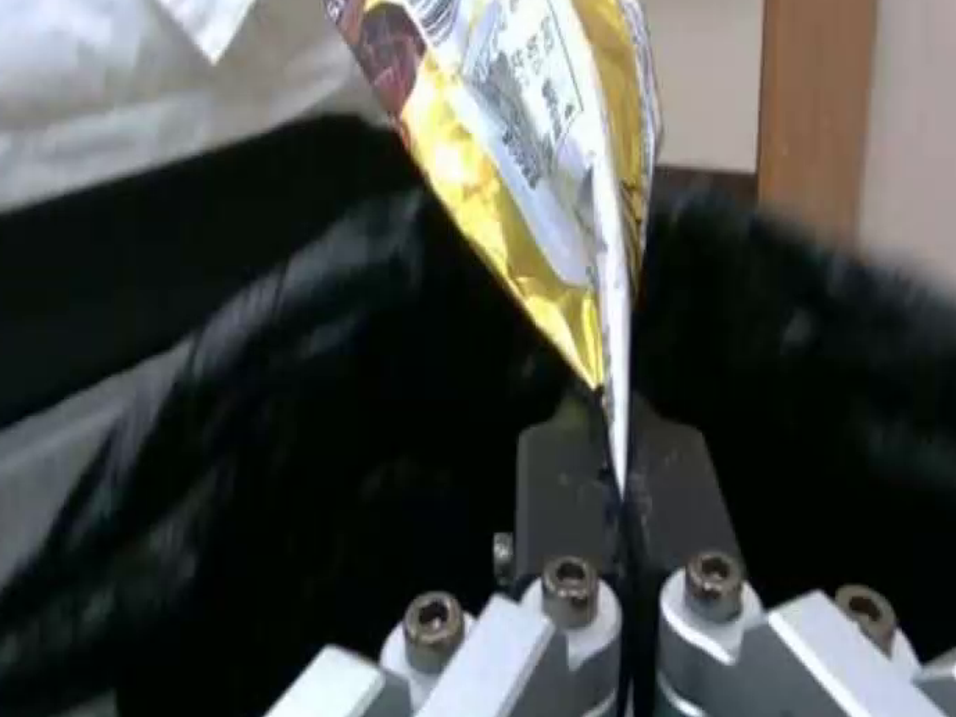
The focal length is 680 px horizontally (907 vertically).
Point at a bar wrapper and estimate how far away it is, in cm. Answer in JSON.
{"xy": [491, 27], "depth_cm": 13.8}
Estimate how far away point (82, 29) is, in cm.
52.0
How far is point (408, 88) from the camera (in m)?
0.144
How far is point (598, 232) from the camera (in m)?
0.125
